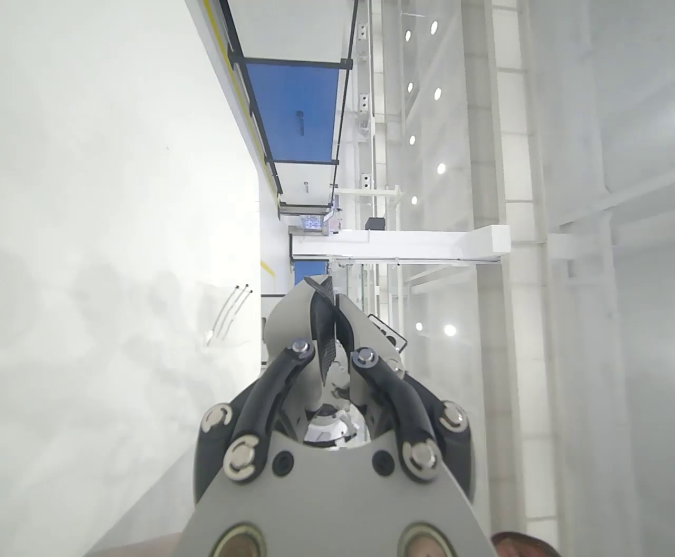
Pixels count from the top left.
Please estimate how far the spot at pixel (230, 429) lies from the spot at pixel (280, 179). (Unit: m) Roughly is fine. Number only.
3.8

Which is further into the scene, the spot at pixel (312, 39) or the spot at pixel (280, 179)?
spot at pixel (280, 179)

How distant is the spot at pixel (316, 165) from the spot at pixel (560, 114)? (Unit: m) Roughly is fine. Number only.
2.8

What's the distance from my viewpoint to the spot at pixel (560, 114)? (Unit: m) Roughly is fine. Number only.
2.5

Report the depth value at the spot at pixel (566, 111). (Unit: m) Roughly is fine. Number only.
2.5

